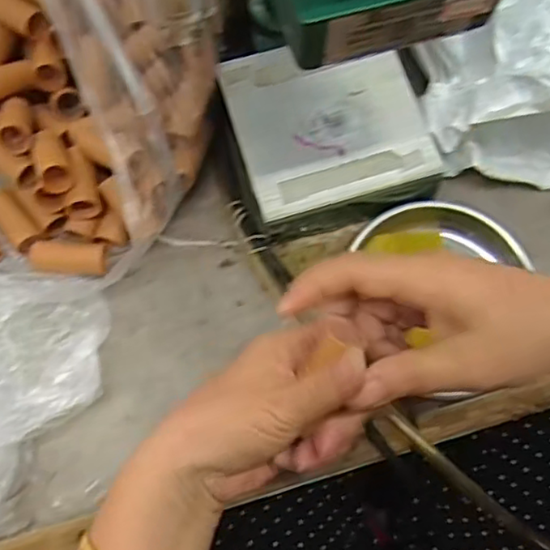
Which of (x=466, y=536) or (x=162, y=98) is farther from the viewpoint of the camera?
(x=466, y=536)

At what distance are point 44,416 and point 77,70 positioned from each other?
0.682ft

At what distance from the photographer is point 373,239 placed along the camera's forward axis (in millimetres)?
428

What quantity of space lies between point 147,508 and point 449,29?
0.254 meters

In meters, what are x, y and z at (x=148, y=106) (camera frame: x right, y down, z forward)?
(-0.079, -0.105, 0.393)

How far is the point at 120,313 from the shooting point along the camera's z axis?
0.423m

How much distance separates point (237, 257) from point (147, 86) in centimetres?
12.7

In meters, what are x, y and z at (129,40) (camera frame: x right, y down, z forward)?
(-0.092, -0.149, 0.398)

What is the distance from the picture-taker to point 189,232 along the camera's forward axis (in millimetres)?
443

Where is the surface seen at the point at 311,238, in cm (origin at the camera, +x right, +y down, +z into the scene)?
(2.6, -2.6, 44.5)

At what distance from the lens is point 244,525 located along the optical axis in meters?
0.479

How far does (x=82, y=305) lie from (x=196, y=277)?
78 mm

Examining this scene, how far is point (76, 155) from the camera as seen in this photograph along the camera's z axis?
41.5 cm

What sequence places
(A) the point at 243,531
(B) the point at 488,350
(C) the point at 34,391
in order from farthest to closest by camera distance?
(A) the point at 243,531, (C) the point at 34,391, (B) the point at 488,350

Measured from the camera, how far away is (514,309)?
0.903 feet

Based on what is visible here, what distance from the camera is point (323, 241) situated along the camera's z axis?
0.446 meters

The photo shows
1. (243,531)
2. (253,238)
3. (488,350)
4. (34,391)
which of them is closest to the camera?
(488,350)

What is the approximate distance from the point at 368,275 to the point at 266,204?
0.443 feet

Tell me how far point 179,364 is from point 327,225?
0.138 m

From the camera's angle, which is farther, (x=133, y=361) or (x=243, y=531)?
(x=243, y=531)

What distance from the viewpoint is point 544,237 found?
1.458ft

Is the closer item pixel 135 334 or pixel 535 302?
pixel 535 302

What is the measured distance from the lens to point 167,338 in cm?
42.3
